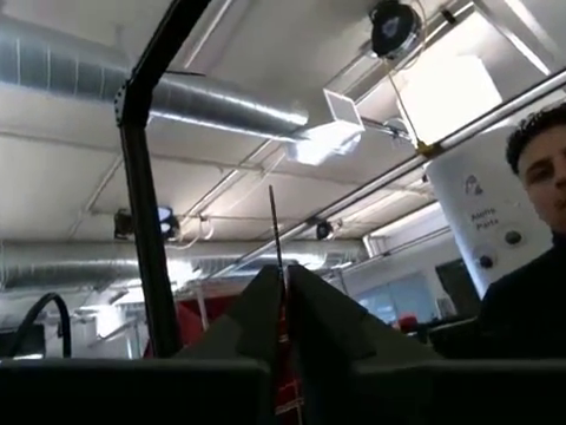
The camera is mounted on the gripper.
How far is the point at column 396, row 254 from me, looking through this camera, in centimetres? 505cm
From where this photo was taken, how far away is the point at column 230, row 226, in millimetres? 4344mm
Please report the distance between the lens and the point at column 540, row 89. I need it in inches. 105in
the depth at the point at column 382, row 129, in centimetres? 341cm
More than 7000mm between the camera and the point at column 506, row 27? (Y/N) N
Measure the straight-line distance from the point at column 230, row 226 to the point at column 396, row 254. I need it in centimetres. 221cm
